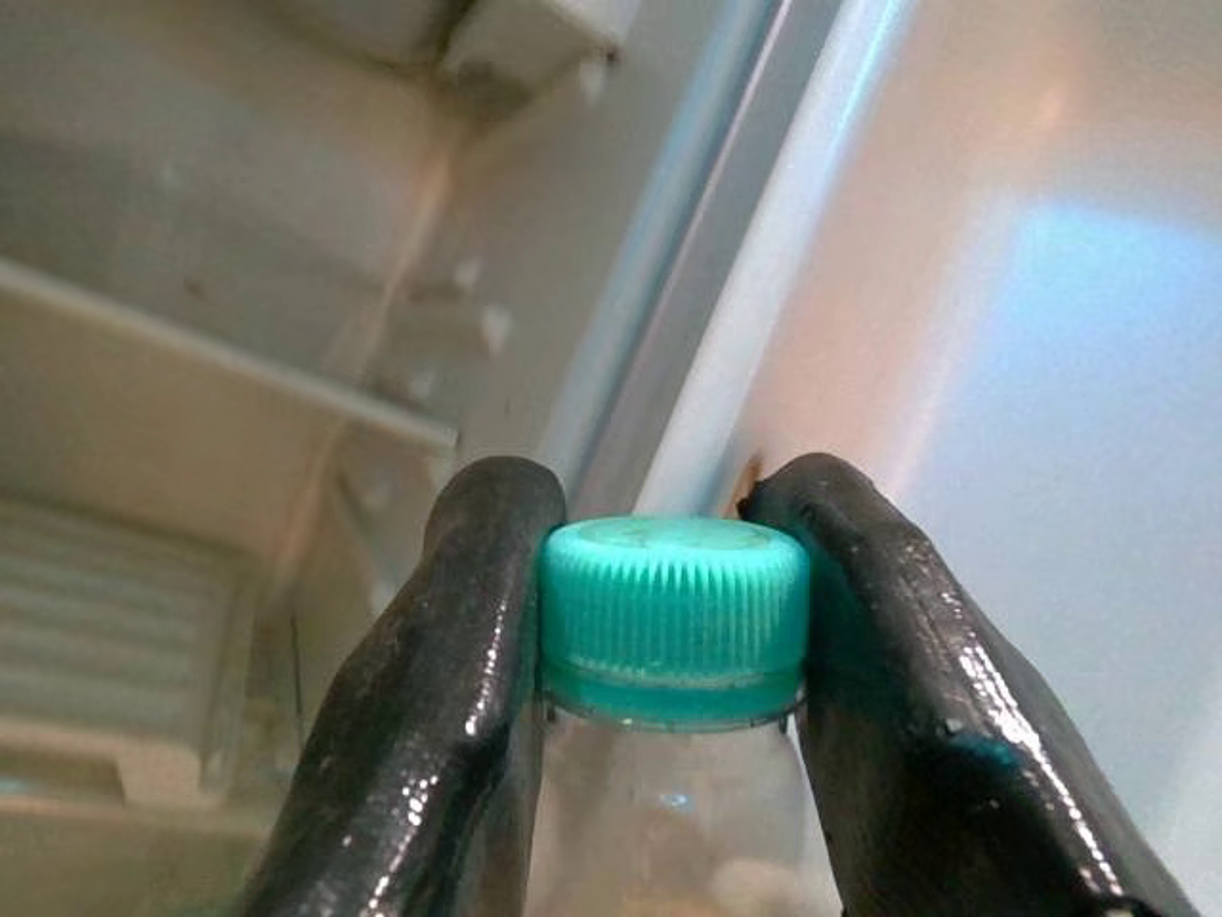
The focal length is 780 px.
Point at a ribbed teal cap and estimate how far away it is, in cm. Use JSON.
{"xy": [673, 616], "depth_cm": 7.4}
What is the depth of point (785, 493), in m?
0.091
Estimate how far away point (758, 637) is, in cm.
7.5
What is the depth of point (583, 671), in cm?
7.7
